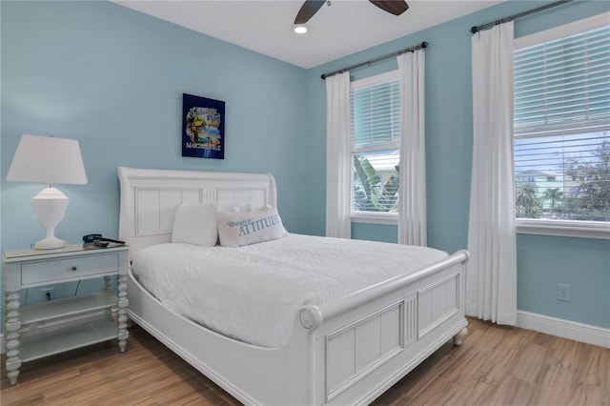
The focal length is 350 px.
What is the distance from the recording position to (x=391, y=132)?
3654 mm

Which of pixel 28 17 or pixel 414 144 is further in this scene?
pixel 414 144

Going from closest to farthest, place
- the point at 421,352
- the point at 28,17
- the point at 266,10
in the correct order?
the point at 421,352
the point at 28,17
the point at 266,10

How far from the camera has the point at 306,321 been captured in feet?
4.25

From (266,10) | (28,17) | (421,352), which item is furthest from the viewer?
(266,10)

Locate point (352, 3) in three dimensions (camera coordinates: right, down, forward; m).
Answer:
(0.39, -1.65, 2.87)

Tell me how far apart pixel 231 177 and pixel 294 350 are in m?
2.39

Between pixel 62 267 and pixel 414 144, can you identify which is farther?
pixel 414 144

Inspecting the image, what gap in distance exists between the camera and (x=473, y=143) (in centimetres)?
301

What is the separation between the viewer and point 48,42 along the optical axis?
2490 millimetres

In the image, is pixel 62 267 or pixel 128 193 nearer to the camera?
pixel 62 267

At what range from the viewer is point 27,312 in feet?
7.25

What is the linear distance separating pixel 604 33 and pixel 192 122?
3308 millimetres

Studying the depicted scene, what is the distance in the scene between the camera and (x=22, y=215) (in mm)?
2414

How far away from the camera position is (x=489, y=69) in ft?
9.43

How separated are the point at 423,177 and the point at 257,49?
87.9 inches

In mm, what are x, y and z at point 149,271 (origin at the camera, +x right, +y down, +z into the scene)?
(-1095, 479, 2438)

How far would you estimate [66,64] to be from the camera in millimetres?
2572

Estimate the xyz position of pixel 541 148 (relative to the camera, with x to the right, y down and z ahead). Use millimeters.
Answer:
(1876, -434, 2746)

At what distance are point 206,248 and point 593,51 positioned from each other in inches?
123

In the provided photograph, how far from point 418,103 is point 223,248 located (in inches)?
88.1

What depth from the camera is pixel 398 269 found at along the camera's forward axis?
6.51 ft

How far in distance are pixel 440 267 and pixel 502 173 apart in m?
1.17
